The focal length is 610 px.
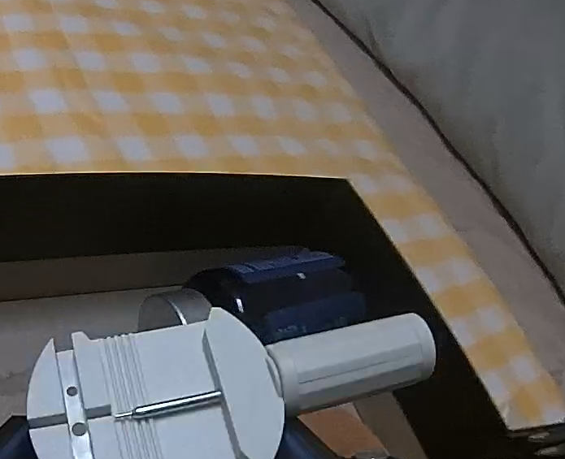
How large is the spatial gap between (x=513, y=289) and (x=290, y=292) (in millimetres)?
270

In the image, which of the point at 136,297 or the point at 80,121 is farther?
the point at 80,121

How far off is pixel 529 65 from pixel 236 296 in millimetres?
420

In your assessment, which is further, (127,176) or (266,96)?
(266,96)

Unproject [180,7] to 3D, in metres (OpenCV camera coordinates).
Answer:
(-0.075, -0.180, 0.464)

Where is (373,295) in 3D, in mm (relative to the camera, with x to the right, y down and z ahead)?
(40, 28, 264)

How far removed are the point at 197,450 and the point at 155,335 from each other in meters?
0.03

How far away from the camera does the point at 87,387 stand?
0.420 ft

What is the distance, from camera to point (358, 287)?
269mm

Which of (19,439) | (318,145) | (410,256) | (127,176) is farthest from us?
(318,145)

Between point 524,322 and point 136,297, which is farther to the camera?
point 524,322

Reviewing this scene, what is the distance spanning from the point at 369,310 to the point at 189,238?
84 mm

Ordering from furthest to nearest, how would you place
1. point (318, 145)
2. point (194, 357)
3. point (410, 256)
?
point (318, 145) → point (410, 256) → point (194, 357)

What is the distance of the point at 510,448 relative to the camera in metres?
0.20

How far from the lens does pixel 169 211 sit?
0.782 ft

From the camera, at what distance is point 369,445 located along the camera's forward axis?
0.25 m

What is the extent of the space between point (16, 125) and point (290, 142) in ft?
0.60

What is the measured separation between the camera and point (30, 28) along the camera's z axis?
352mm

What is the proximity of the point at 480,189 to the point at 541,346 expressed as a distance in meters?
0.17

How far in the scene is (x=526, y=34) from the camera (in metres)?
0.53

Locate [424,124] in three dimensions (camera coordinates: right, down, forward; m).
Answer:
(0.134, -0.097, 0.550)

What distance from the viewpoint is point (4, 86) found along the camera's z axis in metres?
0.31

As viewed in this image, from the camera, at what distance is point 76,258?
0.23 metres
